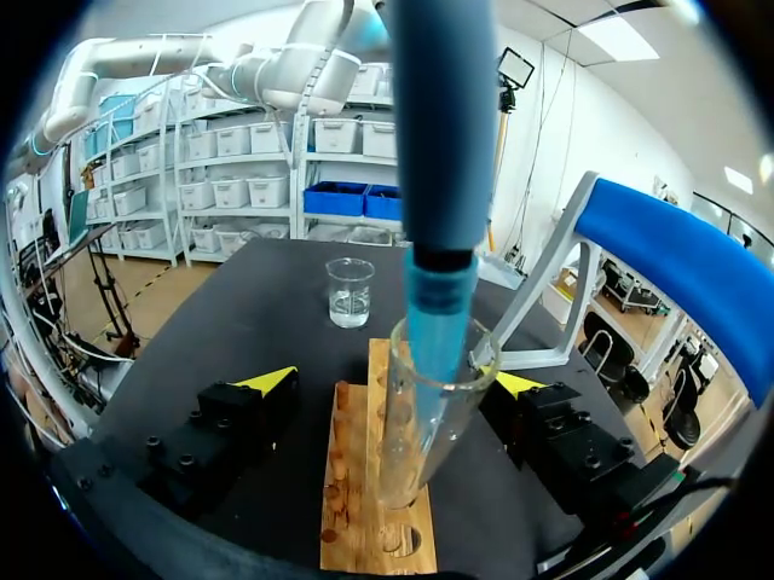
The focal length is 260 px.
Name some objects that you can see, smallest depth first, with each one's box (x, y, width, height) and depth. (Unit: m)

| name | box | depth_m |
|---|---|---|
| clear glass beaker | [327, 257, 48, 72] | 0.359 |
| white storage bin | [350, 65, 33, 30] | 1.248 |
| white storage bin | [187, 132, 31, 28] | 1.384 |
| white storage bin | [362, 121, 35, 37] | 1.401 |
| white storage bin | [314, 118, 45, 35] | 1.409 |
| white storage bin | [216, 127, 34, 30] | 1.416 |
| white storage bin | [249, 122, 41, 31] | 1.434 |
| white storage bin | [180, 181, 35, 29] | 1.526 |
| white storage bin | [213, 179, 35, 30] | 1.584 |
| blue plastic bin | [304, 181, 64, 35] | 1.588 |
| blue plastic bin | [365, 186, 37, 34] | 1.609 |
| white storage bin | [247, 175, 42, 33] | 1.620 |
| white storage bin | [191, 226, 29, 27] | 1.775 |

